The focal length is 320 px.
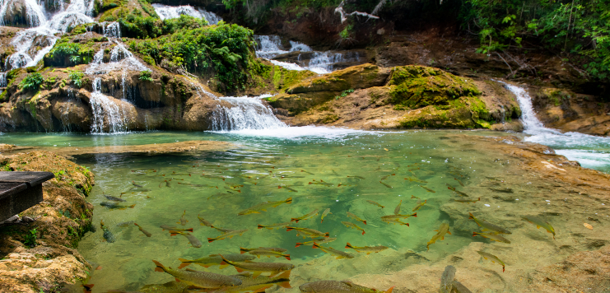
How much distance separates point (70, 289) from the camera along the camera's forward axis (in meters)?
1.64

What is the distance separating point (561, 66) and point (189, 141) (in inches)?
658

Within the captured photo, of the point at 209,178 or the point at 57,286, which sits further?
the point at 209,178

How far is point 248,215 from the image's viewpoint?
10.5 ft

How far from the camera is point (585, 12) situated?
49.5 feet

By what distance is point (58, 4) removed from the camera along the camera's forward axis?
1853 centimetres

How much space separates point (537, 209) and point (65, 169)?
17.4 feet

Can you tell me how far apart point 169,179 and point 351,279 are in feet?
10.6

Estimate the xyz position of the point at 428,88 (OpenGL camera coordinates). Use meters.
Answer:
(4.73, 2.21, -13.05)

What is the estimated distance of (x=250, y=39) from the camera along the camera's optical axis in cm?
1648

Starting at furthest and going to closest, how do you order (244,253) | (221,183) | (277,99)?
(277,99) → (221,183) → (244,253)

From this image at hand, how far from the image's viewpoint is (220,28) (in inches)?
606

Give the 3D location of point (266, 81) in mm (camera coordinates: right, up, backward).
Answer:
(-2004, 3234, -16201)

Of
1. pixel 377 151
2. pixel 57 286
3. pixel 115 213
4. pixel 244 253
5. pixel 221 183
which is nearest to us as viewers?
pixel 57 286

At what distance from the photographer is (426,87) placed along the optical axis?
1309 cm

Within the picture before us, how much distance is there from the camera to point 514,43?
1740 cm

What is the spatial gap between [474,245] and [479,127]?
438 inches

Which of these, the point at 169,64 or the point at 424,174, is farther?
the point at 169,64

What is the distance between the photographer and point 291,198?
3.66 meters

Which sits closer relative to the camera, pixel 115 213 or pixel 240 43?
pixel 115 213

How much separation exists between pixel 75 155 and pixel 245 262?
19.0 ft

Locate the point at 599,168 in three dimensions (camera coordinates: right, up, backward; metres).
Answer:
(5.56, -0.44, -6.52)

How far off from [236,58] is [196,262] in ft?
46.0
